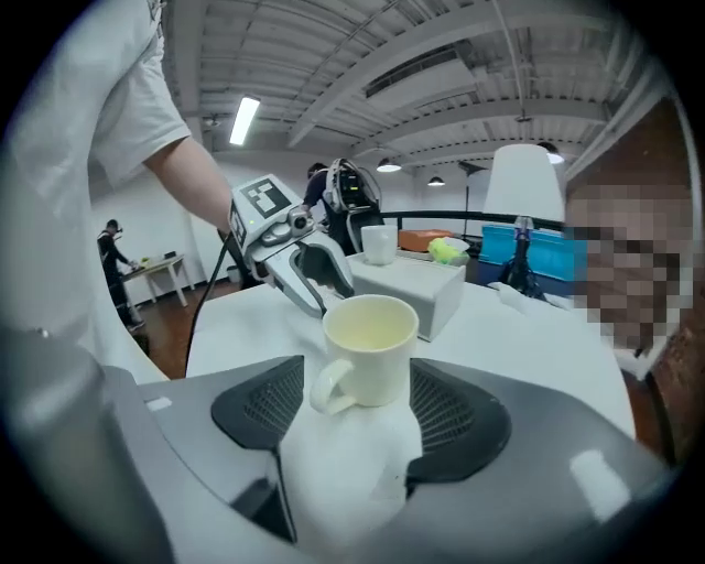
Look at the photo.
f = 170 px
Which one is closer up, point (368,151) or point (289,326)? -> point (289,326)
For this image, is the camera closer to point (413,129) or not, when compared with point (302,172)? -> yes
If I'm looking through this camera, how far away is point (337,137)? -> around 10.7 feet
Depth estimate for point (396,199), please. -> around 16.8 feet
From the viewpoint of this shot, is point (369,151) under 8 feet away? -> no
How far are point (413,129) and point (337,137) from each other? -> around 5.8 feet
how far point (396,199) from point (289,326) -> around 18.8 feet
